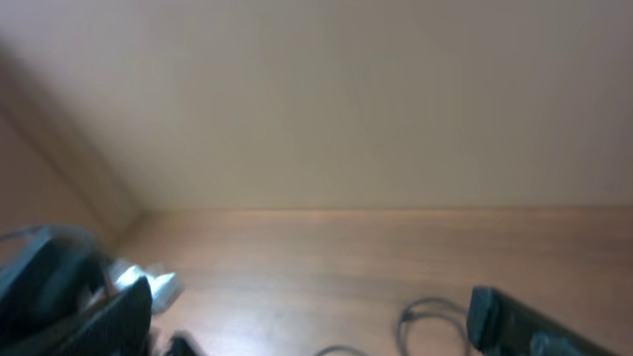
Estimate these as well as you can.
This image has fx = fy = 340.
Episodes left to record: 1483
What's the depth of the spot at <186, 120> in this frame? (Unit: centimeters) Around 77.4 cm.
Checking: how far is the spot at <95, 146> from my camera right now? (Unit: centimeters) Its depth is about 94.9 cm.
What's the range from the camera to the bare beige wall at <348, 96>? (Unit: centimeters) About 61.0 cm.
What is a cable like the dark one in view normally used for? Carrying power or data
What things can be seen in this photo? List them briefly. Pale wall, brown surface, dark cable, dark gripper parts
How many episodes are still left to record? There are 1483 episodes left to record.
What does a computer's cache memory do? Keeps often-used data quick to reach
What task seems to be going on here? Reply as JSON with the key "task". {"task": "unclear; the gripper is over a surface with a dark cable on it"}
